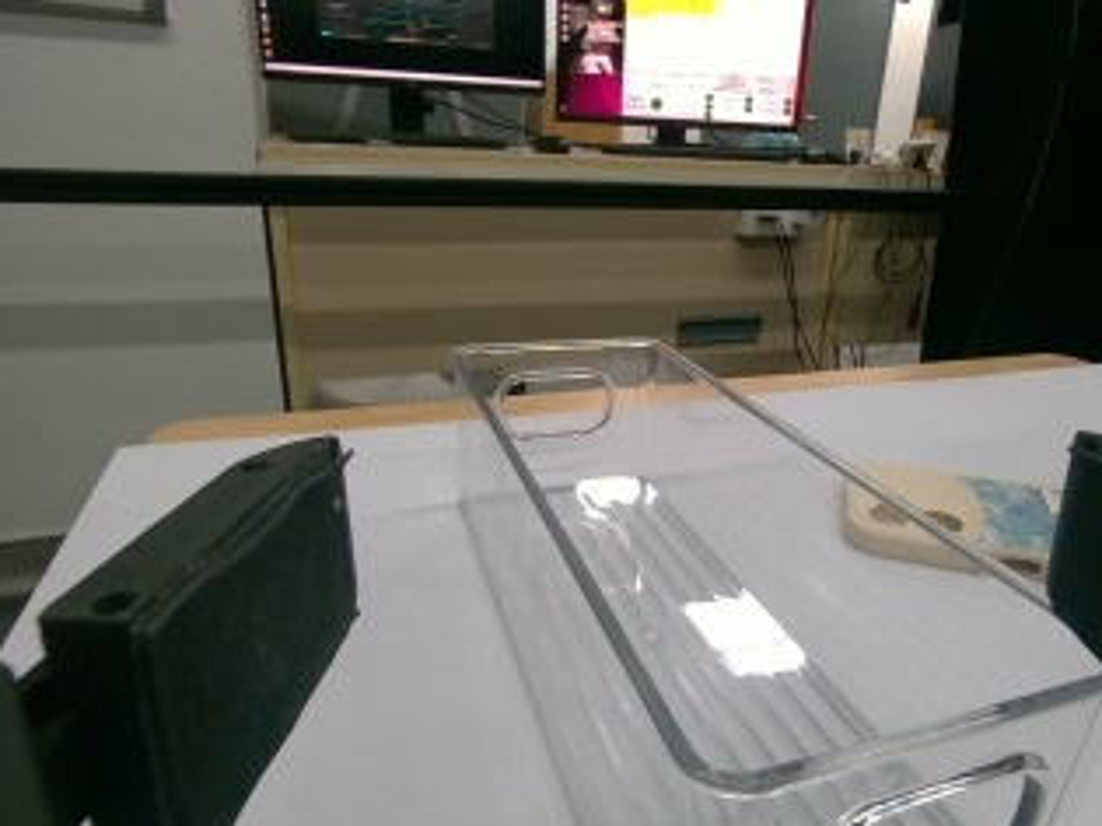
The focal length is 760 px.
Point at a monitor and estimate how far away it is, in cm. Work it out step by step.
Pixel: (673, 64)
Endpoints: (557, 71), (802, 71)
Size in the image = 802 − 557 = 245 px
Actual size ≈ 61.4 cm
Depth = focal length × actual size ÷ size in the image = 760 × 61.4 ÷ 245 = 190.5 cm
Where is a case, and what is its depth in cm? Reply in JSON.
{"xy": [792, 687], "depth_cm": 24.3}
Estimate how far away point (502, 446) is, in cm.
23.2
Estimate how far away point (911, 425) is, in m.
0.486
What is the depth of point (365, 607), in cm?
28.2
